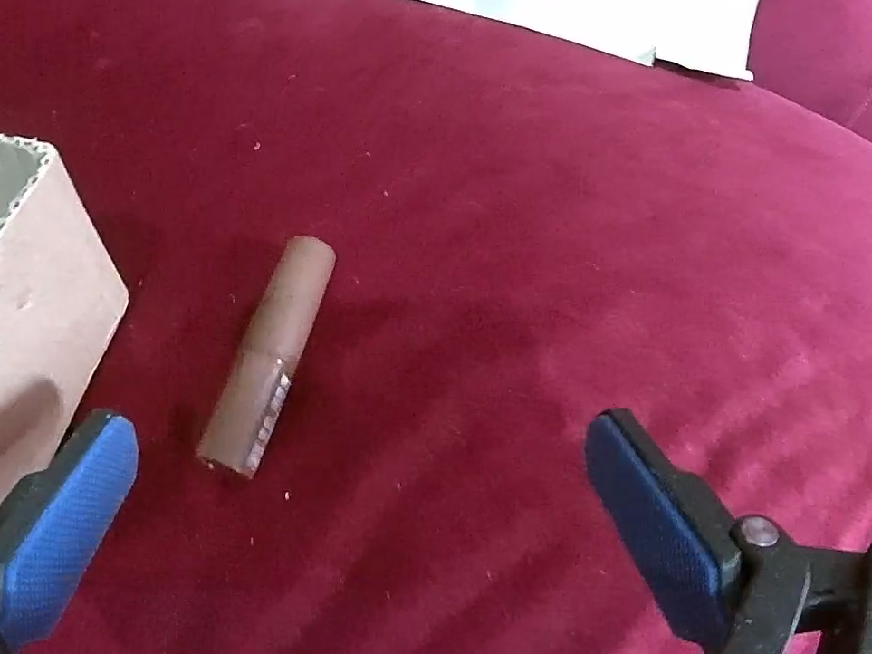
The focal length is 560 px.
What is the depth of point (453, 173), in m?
0.204
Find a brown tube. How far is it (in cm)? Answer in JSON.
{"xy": [271, 360], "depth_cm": 14.7}
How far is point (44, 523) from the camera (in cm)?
7.0
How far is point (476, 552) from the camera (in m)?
0.132
